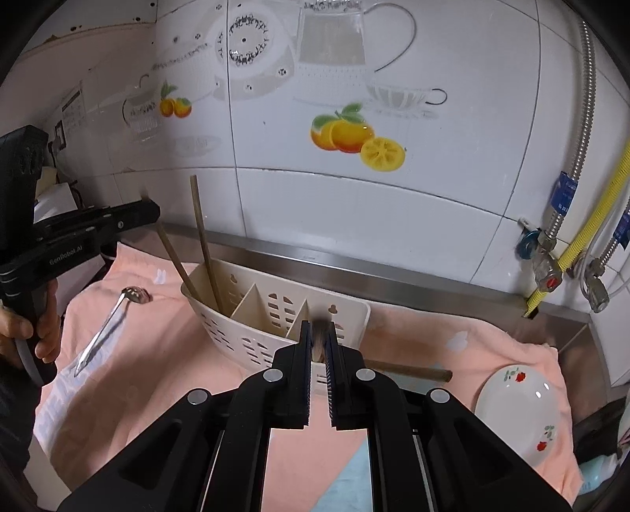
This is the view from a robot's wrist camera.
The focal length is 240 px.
Q: Depth difference? point (267,241) vs. point (310,431).
A: Relative to the camera, point (267,241) is deeper than point (310,431) by 8.9 cm.
Q: Between point (267,241) and point (200,229), what's the distance?
A: Point (267,241) and point (200,229) sit about 11.4 cm from each other.
Q: How far is point (195,405) from where the picture was taken?
A: Point (195,405) lies at roughly 6.1 cm from the camera.
Q: Which one is closer to the lens, point (285,411) or point (231,266), in this image?
A: Comparing point (285,411) and point (231,266), the smaller distance from the camera belongs to point (285,411).
